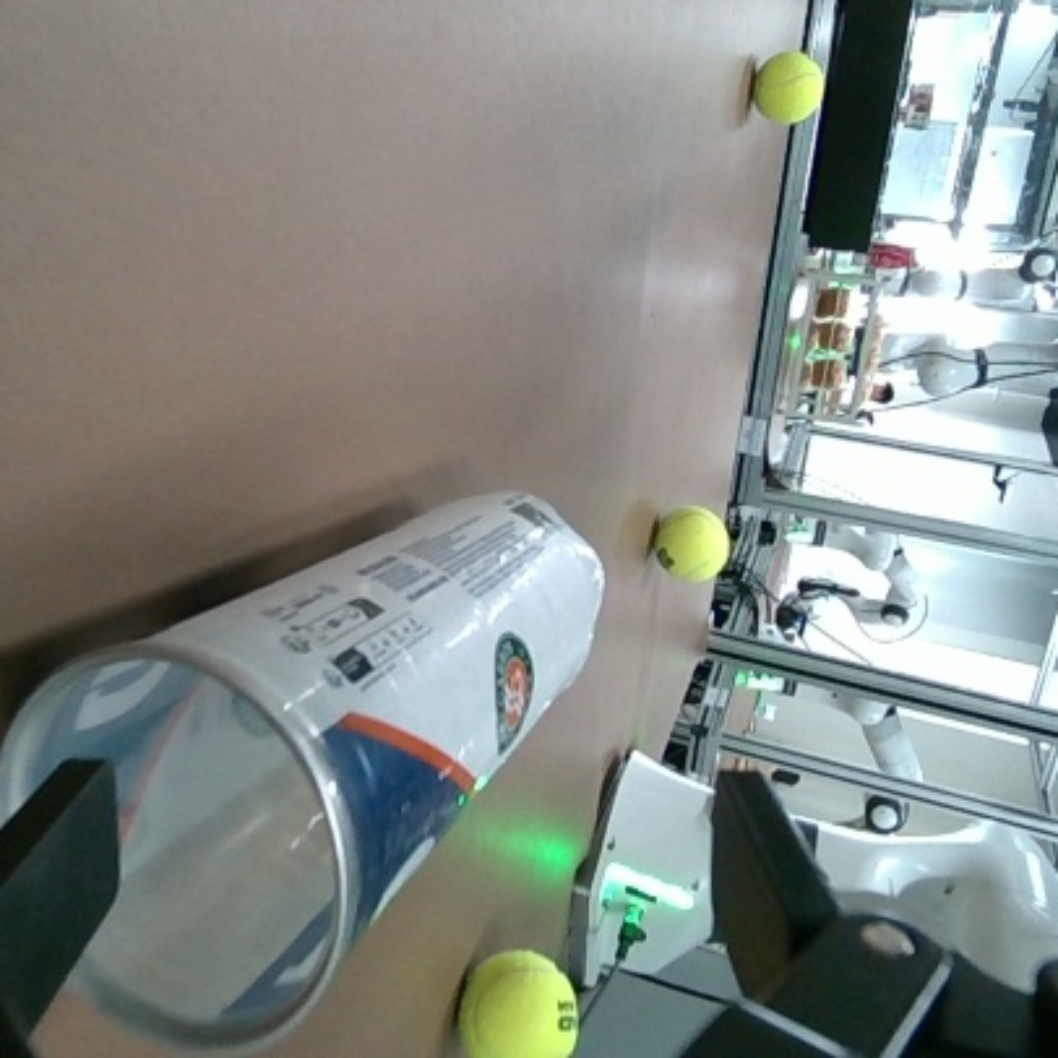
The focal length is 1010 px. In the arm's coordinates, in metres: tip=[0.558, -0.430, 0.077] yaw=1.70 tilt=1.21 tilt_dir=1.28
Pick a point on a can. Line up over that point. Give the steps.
Can: pixel (423, 642)
Spot straight below the gripper: (52, 710)
Gap right in the picture: about 0.057 m
Gap up in the picture: about -0.012 m (measured parallel to the ground, though from here the point appears above the landing spot)
Picture right, in the arm's axes = (cos(yaw), sin(yaw)) = (cos(1.70), sin(1.70)) = (-0.129, 0.992)
Picture up, in the arm's axes = (-sin(yaw), cos(yaw)) = (-0.992, -0.129)
Move = gap right * picture right + gap up * picture up = 0.057 * (-0.129, 0.992) + (-0.012) * (-0.992, -0.129) = (0.005, 0.058) m
New position = tip + move = (0.558, -0.430) + (0.005, 0.058) = (0.563, -0.372) m
Length of the move = sqrt(0.005^2 + 0.058^2) = 0.058 m
Already lined up (within 0.02 m)? 0.058 >= 0.02, so no
